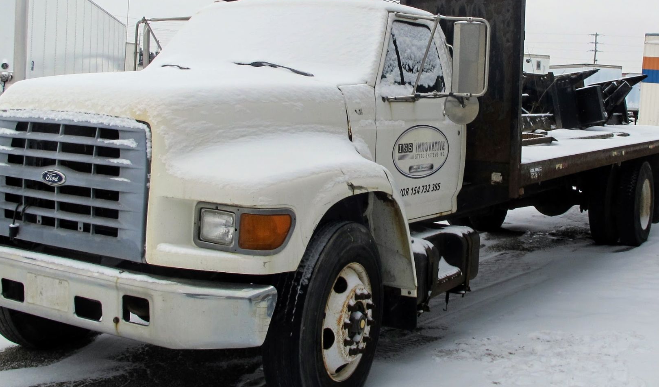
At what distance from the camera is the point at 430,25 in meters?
5.21

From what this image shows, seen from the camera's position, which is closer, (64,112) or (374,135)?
(64,112)

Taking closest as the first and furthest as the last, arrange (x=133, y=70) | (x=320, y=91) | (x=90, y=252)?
(x=90, y=252) < (x=320, y=91) < (x=133, y=70)

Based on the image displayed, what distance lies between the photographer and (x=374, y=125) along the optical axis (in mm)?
4408

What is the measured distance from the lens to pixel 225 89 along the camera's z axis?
11.9 feet

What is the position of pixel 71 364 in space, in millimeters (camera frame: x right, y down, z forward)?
(-1512, 1000, 4452)

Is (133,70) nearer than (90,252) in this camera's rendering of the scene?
No

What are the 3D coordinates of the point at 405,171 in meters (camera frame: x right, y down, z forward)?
(0.46, -0.14, 4.69)

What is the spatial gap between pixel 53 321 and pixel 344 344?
1.95 metres

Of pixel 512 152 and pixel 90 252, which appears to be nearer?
pixel 90 252

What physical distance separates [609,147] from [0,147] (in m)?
5.77

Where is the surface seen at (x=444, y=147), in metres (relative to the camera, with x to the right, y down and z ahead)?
(0.78, -0.31, 5.18)

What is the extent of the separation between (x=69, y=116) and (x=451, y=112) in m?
2.44

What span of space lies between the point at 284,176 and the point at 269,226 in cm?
24

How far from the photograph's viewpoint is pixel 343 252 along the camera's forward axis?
3.66 metres

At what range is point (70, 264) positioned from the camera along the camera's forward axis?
3.43 m

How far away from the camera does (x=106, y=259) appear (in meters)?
3.67

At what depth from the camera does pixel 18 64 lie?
14.0 m

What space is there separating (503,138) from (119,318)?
3257mm

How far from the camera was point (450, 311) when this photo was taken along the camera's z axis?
5975 mm

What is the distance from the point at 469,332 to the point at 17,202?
10.2ft

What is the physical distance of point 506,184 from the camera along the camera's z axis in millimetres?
5599

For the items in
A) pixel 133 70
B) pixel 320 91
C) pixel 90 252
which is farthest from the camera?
pixel 133 70
